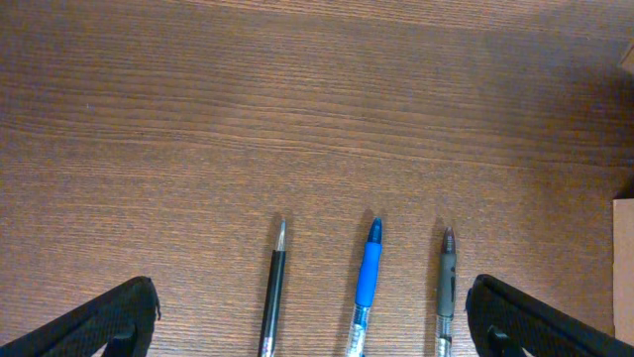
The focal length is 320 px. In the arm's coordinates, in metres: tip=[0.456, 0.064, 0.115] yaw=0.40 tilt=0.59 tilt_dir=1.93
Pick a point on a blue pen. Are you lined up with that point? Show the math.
Blue pen: pixel (369, 272)
Spot straight below the gripper: (310, 253)
Error right in the image ≈ 0.038 m
Error up in the image ≈ -0.011 m
Image right, in the arm's axes = (cos(yaw), sin(yaw)) = (cos(0.40), sin(0.40)) = (0.921, 0.389)
Image up, in the arm's axes = (-sin(yaw), cos(yaw)) = (-0.389, 0.921)
Move = error right × image right + error up × image up = 0.038 × (0.921, 0.389) + (-0.011) × (-0.389, 0.921) = (0.039, 0.005) m
Goal = tip + move = (0.456, 0.064) + (0.039, 0.005) = (0.495, 0.069) m
Distance to move = √(0.039² + 0.005²) = 0.039 m
Lined up (within 0.02 m)? 0.039 ≥ 0.02, so no
